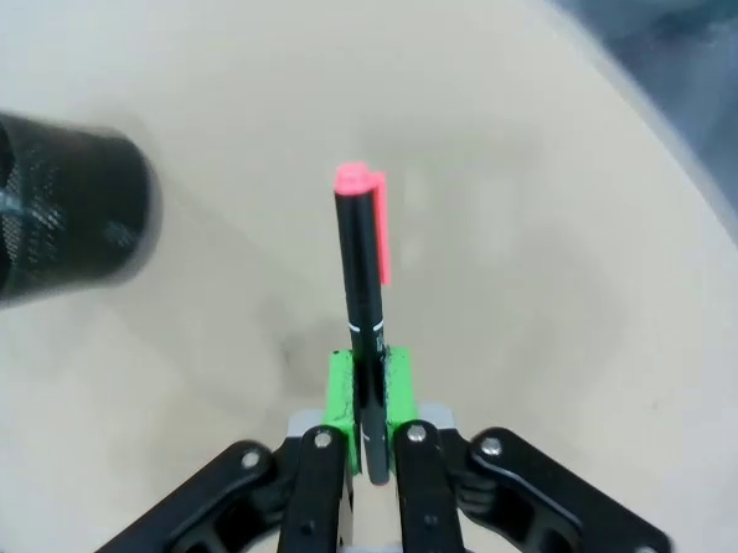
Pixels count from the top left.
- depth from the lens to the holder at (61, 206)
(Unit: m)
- Somewhere near 0.136 m.
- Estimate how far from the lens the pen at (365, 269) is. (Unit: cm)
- Around 11.8 cm.
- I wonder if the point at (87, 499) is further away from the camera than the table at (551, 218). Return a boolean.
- True
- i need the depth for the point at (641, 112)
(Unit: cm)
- The camera is 18.3 cm from the point at (641, 112).
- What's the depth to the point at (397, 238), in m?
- Depth: 0.203 m.
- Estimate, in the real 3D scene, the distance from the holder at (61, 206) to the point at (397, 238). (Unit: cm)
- Just about 14.2 cm.
